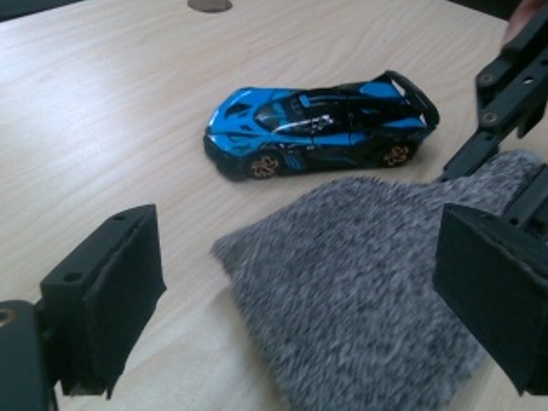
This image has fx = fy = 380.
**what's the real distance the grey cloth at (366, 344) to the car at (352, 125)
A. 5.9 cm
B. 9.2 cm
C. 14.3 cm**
C.

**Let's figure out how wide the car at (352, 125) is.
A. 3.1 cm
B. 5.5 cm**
B.

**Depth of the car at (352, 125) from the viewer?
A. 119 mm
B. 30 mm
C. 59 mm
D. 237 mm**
D.

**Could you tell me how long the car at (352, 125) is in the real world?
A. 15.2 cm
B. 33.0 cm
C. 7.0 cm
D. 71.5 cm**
A.

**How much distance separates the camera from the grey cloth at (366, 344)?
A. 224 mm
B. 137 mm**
B.

